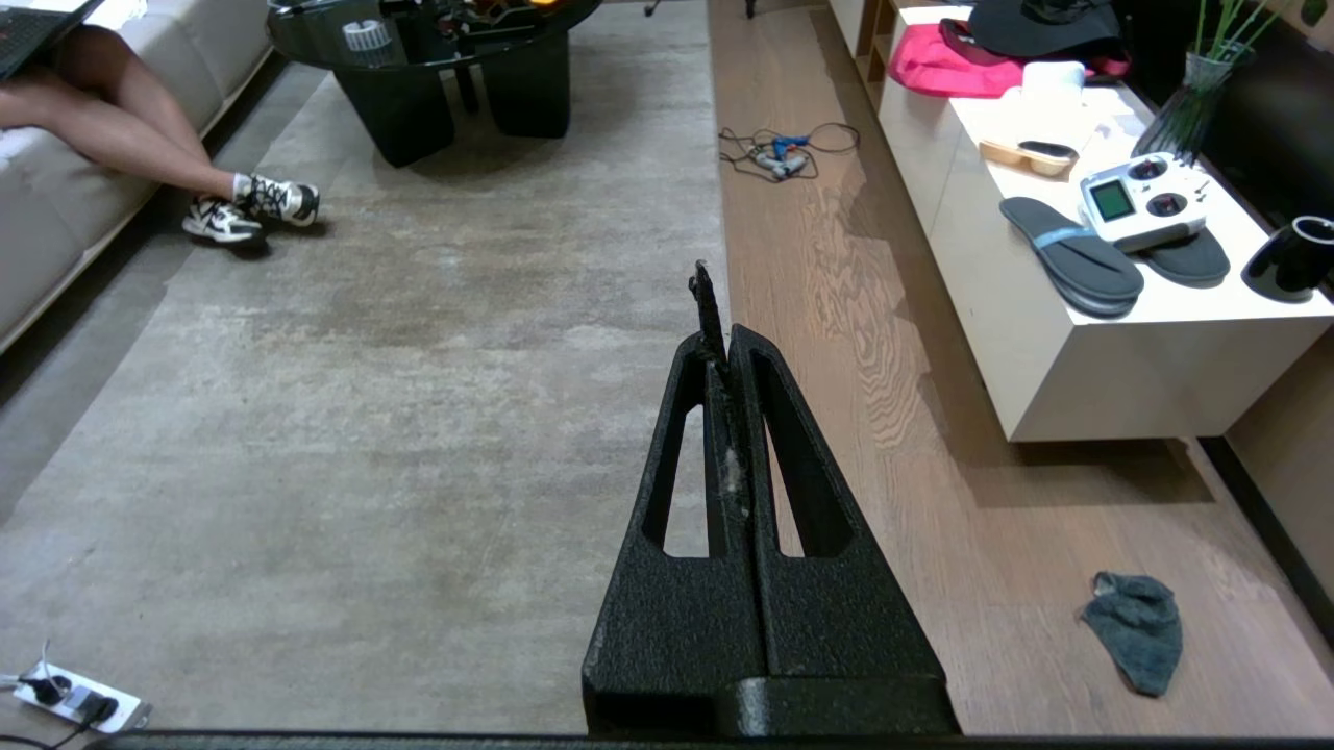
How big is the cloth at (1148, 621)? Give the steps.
Actual size ≈ 12.6 cm
Opposite edges: (1107, 651), (1174, 603)
Size in the image = √((1174 − 1107)² + (651 − 603)²) = 82 px
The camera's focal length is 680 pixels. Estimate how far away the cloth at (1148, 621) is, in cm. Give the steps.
Distance from the camera = focal length × actual size / size in the image = 680 × 12.6 / 82 = 104.5 cm
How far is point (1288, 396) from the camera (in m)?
1.118
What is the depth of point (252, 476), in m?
1.332
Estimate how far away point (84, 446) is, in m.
1.395
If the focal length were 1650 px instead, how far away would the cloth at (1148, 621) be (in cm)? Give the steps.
Distance from the camera = focal length × actual size / size in the image = 1650 × 12.6 / 82 = 253.5 cm
